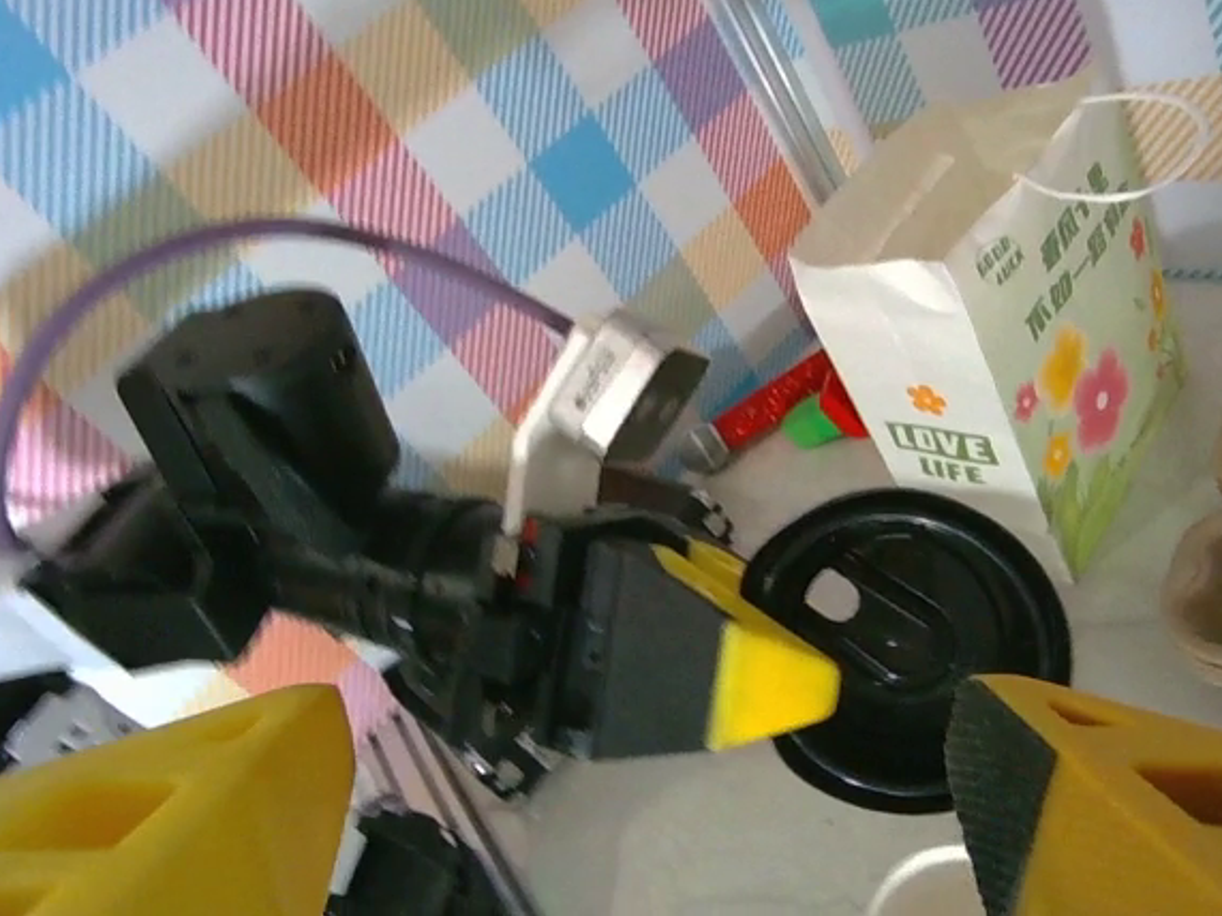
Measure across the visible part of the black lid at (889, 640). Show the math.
Physical size ≈ 8.9 cm
Opposite edges: (782, 756), (998, 525)
Apparent size = √((998 − 782)² + (756 − 525)²) = 316 px
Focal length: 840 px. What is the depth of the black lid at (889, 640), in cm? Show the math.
Depth = focal length × physical size ÷ apparent size = 840 × 8.9 ÷ 316 = 23.7 cm
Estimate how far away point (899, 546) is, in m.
0.240
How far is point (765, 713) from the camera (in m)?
0.224
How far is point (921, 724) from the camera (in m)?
0.237
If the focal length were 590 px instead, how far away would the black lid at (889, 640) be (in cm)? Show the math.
Depth = focal length × physical size ÷ apparent size = 590 × 8.9 ÷ 316 = 16.6 cm
